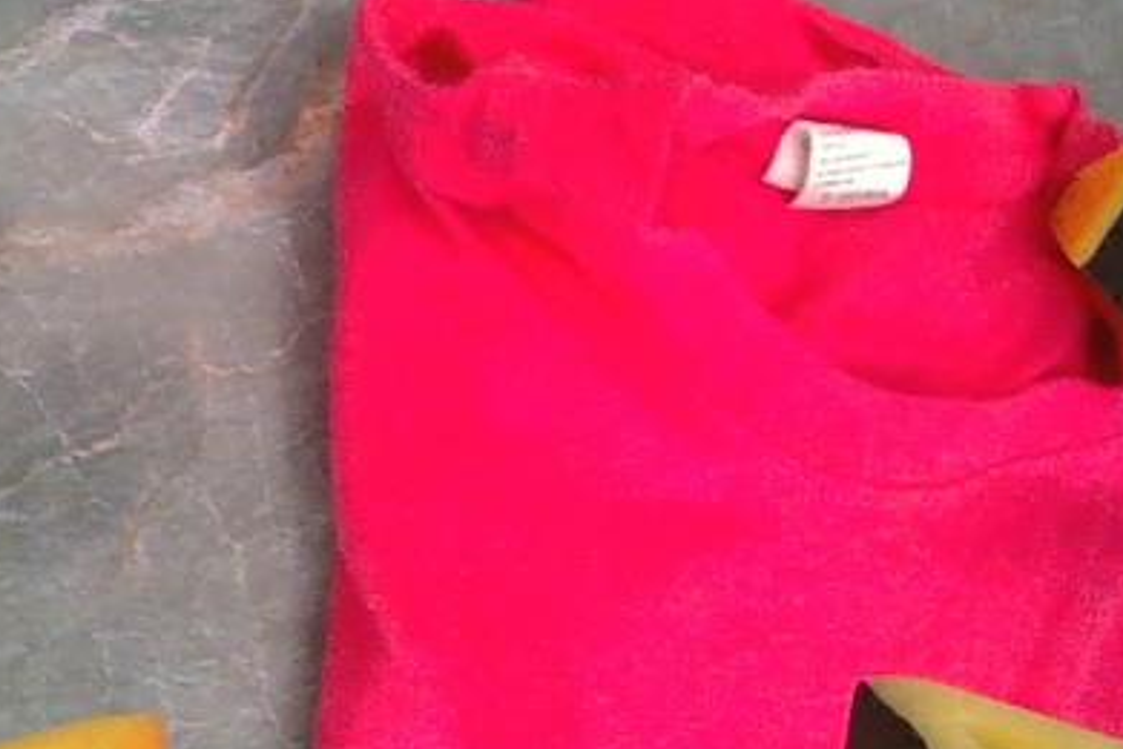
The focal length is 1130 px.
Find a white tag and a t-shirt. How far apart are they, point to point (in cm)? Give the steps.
White tag: pixel (842, 165), depth ~ 23.1 cm
T-shirt: pixel (736, 581), depth ~ 23.9 cm
Gap across the image ~ 8.9 cm
Depth gap = 23.9 - 23.1 = 0.8 cm
Distance = sqrt(gap across the image**2 + depth gap**2) = sqrt(8.9**2 + 0.8**2) = 8.9 cm
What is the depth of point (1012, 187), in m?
0.263
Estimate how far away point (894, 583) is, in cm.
26.2
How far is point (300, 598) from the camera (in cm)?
21.5
